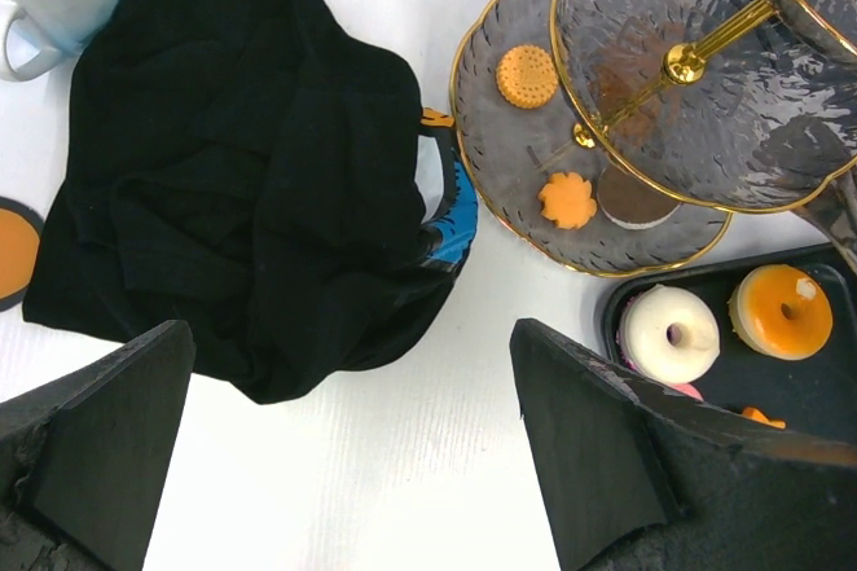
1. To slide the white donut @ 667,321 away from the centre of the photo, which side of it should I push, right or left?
left
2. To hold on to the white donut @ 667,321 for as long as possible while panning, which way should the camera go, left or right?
right
